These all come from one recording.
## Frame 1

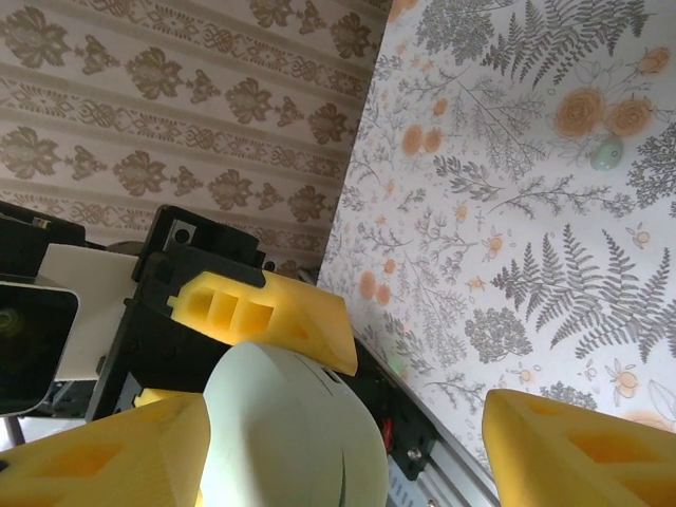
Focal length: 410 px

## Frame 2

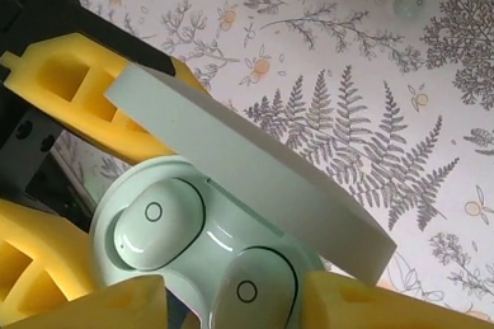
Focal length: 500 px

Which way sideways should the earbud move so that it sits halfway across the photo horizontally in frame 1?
left

